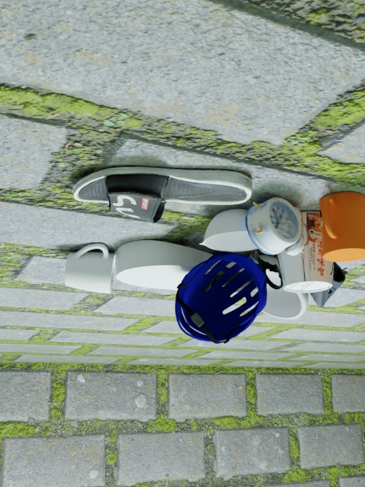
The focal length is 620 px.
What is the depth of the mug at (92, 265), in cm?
122.2
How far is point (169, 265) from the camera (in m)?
1.250
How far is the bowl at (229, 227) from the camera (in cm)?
106.3
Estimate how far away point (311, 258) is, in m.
1.048
